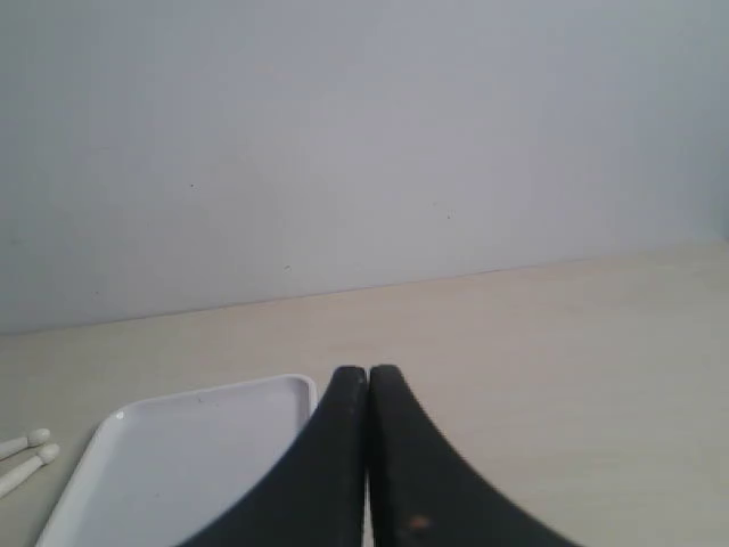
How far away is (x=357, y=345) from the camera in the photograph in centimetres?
57.6

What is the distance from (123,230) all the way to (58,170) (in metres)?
0.095

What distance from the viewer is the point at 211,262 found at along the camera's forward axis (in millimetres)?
689

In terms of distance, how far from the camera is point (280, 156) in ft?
2.082

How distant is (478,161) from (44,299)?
0.558 meters

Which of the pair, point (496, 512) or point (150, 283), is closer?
point (496, 512)

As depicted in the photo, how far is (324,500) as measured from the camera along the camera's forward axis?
0.229 feet

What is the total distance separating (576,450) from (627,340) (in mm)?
161

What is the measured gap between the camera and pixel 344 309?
657 millimetres

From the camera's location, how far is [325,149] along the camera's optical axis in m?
0.631

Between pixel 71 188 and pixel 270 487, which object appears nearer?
pixel 270 487

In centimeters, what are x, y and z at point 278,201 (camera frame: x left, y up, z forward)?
(9.9, 6.0, 65.7)

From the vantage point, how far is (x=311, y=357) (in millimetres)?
568

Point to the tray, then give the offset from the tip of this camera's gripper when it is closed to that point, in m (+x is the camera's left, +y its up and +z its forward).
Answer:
[171, 457], offset (0.155, -0.130, 0.333)

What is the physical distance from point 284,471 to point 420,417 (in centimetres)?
2.6

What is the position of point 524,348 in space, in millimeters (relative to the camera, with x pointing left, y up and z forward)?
(-152, -90, 530)

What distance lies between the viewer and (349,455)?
8.2 centimetres
